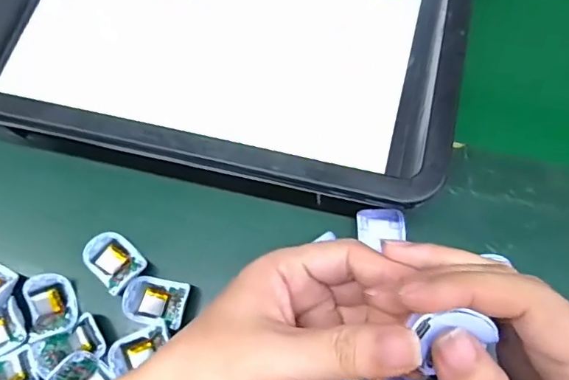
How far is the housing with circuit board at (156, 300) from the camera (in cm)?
32.3
